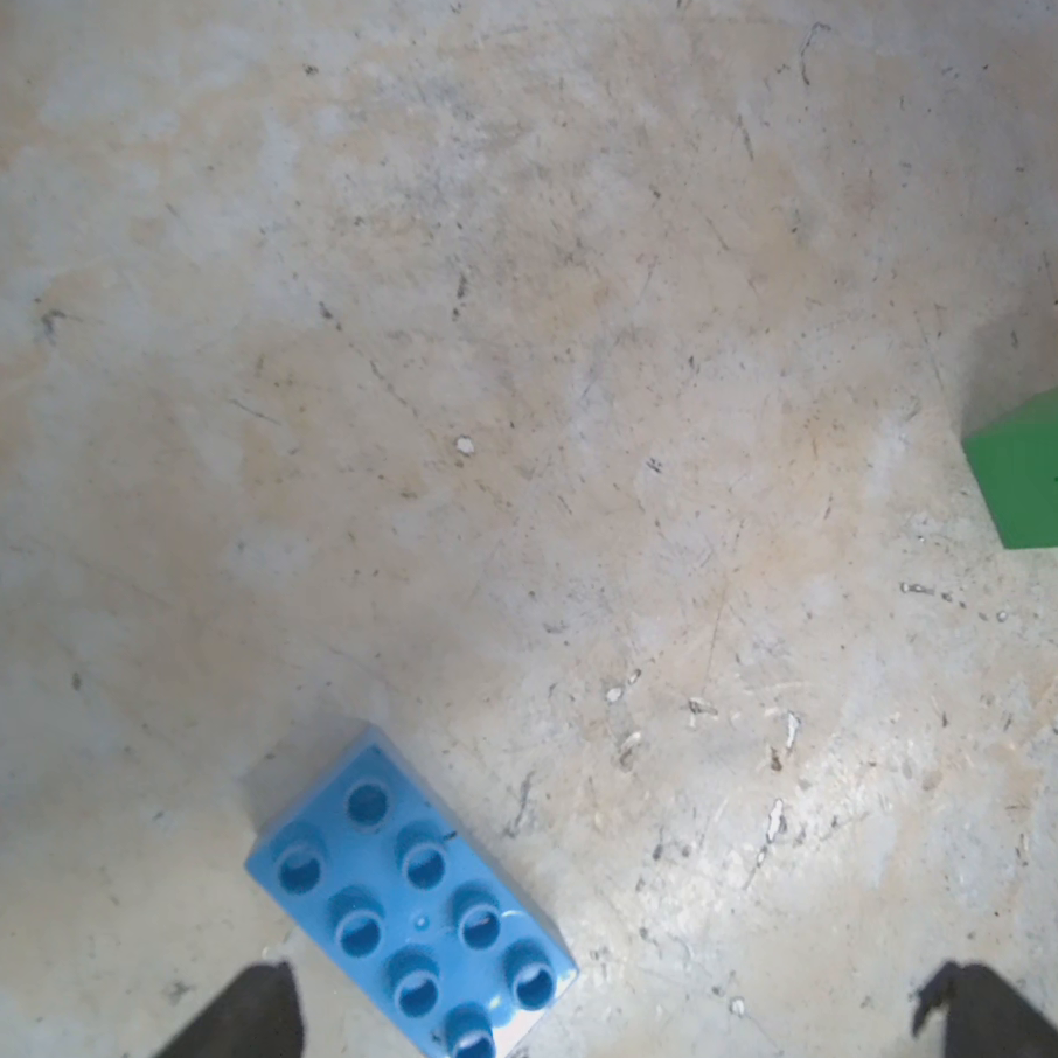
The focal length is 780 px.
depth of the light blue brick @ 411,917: 6.0 in
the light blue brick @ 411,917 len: 2.4 in
